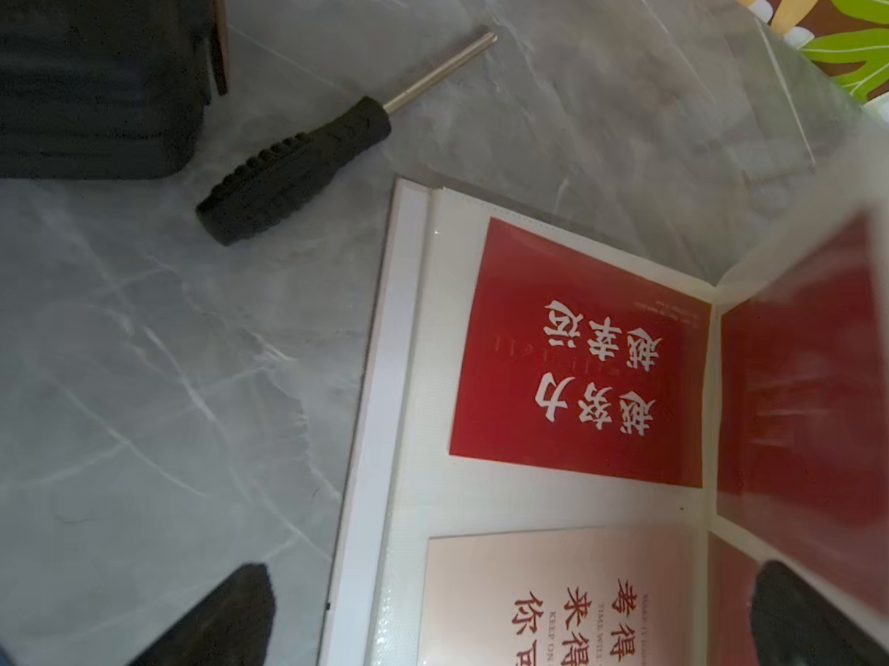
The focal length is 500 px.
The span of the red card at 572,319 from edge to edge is 96 millimeters.
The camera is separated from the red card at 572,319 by 237 millimeters.
